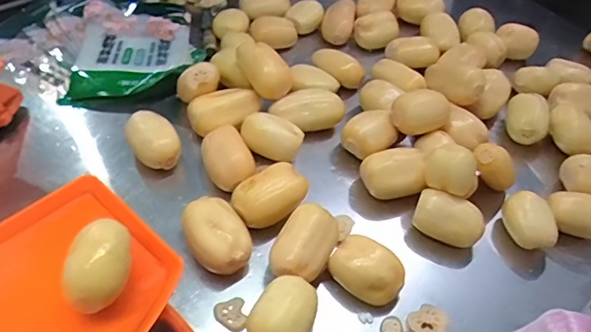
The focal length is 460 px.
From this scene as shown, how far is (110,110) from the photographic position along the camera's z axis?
32.20 inches

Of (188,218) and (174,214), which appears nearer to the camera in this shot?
(188,218)

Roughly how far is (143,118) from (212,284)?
28.0 cm

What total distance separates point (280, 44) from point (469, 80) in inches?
14.86

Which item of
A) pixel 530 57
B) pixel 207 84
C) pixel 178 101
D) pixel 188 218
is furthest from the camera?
pixel 530 57

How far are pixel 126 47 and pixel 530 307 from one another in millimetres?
820

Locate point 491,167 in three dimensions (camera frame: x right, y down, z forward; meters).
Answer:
(0.302, 0.003, 0.711)

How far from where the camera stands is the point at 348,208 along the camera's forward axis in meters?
0.763

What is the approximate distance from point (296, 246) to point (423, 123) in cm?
31.2

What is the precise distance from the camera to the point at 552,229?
67.8 cm

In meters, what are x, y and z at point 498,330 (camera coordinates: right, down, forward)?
(0.272, 0.221, 0.618)

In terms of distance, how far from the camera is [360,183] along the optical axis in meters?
0.746

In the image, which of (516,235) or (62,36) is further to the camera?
(62,36)

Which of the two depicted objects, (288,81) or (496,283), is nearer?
(496,283)

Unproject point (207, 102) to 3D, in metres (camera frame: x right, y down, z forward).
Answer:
(-0.144, -0.104, 0.755)

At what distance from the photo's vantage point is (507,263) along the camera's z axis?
2.334 feet

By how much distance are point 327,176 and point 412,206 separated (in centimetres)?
14.7

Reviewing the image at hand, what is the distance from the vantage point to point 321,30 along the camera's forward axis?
3.258ft

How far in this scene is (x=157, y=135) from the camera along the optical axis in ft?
2.318

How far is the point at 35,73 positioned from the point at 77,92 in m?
0.102

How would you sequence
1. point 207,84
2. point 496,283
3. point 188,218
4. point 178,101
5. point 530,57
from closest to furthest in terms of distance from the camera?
point 188,218 → point 496,283 → point 207,84 → point 178,101 → point 530,57

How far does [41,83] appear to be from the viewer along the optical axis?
32.47 inches

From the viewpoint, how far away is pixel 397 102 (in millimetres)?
754
